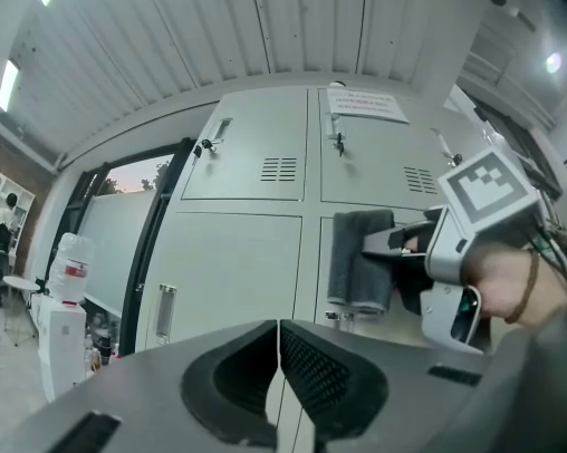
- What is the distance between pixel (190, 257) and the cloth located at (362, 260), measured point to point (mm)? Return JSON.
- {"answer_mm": 278}
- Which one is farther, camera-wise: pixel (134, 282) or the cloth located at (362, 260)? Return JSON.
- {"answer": "pixel (134, 282)"}
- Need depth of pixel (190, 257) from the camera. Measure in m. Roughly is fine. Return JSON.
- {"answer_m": 0.27}
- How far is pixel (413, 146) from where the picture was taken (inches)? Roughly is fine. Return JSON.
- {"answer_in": 13}
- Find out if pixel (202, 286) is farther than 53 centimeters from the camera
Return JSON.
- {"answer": false}
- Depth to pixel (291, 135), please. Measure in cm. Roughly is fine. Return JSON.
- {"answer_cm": 36}
